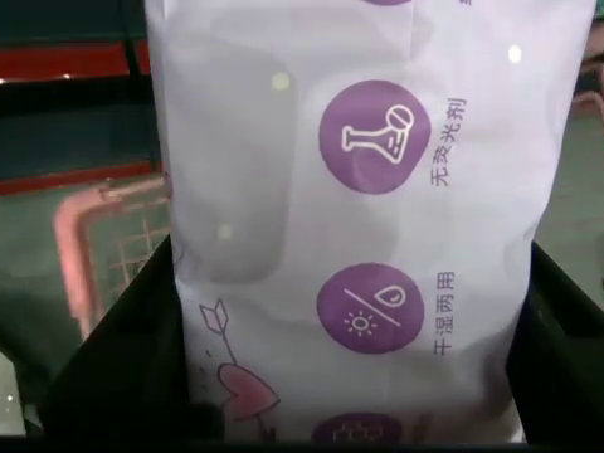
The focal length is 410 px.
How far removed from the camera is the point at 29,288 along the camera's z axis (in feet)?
2.50

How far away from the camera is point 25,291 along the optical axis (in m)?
0.76

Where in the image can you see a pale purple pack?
(374, 189)

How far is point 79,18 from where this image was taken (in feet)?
1.59

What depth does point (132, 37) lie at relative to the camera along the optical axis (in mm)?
505

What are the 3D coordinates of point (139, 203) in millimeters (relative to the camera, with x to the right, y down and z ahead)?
(-115, -16, 291)

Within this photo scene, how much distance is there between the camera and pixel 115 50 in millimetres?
508

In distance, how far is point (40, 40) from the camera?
1.540 feet

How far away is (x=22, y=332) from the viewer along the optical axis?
74.1 centimetres

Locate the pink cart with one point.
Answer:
(97, 239)

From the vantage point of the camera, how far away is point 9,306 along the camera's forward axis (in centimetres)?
73.8
